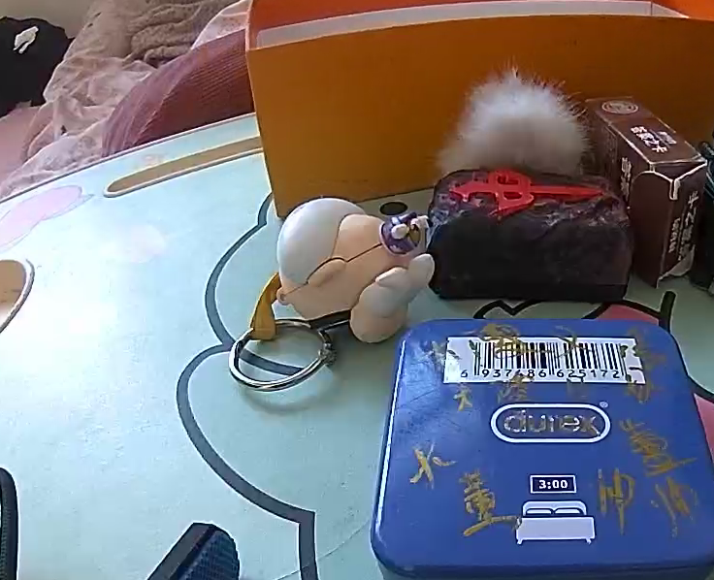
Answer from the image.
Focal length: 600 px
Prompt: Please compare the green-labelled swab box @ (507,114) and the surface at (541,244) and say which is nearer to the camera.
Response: There isn't a green-labelled swab box in this view.

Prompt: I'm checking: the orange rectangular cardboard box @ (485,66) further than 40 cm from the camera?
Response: No.

